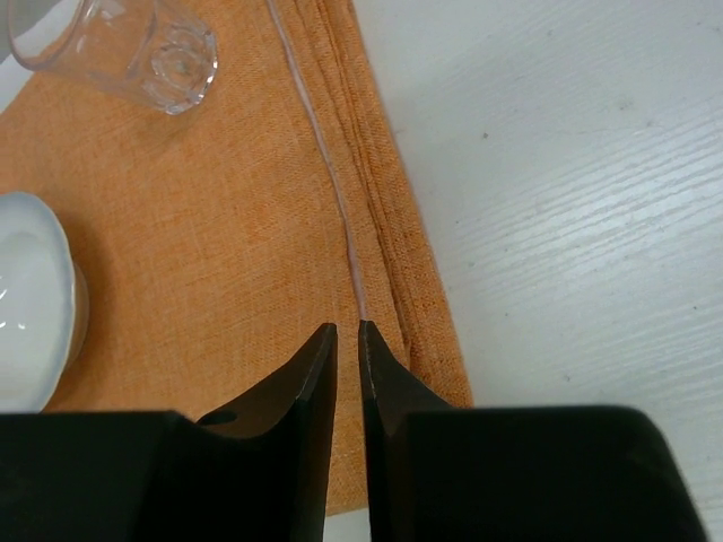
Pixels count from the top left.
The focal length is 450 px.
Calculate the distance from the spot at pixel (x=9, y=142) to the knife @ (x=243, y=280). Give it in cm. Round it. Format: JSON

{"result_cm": null}

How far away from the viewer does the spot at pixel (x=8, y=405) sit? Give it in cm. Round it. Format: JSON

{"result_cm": 32}

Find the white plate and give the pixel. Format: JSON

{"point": [28, 294]}

